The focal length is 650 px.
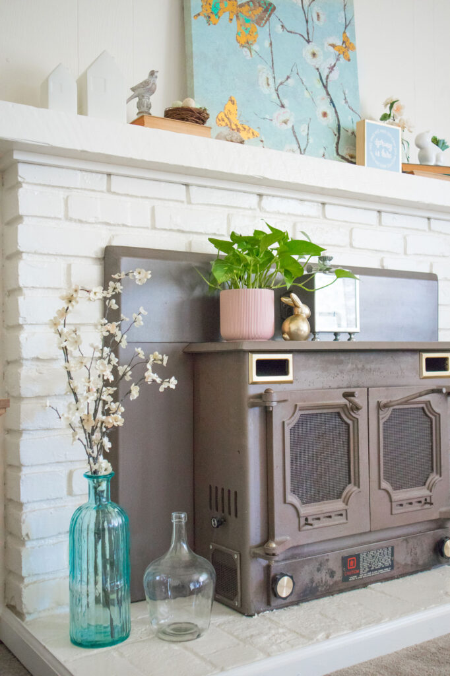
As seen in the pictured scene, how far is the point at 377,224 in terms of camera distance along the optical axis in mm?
2529

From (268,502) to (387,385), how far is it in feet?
1.84

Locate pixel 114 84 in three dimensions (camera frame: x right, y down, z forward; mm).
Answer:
(-329, -756, 1933)

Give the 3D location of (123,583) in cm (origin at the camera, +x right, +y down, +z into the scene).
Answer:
(-26, 63, 166)

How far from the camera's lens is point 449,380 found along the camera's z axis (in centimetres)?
216

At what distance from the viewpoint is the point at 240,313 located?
1929 mm

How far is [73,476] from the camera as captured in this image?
74.8 inches

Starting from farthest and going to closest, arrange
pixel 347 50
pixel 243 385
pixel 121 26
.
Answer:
pixel 347 50
pixel 121 26
pixel 243 385

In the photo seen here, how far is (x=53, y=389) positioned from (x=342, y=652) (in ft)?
3.42

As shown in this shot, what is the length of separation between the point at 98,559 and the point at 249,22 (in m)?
1.88

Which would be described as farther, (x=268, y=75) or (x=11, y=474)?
(x=268, y=75)

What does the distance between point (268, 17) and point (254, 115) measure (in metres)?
0.39

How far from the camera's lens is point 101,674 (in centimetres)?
147

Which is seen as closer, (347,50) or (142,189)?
(142,189)

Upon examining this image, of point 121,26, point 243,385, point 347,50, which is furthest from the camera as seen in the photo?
point 347,50

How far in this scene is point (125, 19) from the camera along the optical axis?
2.14m

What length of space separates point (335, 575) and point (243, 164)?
1.30m

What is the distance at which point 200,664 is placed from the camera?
4.97 feet

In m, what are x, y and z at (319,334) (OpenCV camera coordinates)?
(0.32, -0.01, 2.19)

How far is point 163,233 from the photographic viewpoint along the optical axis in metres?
2.08

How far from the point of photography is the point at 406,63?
2.79 metres

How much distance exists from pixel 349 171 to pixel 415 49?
0.92 meters
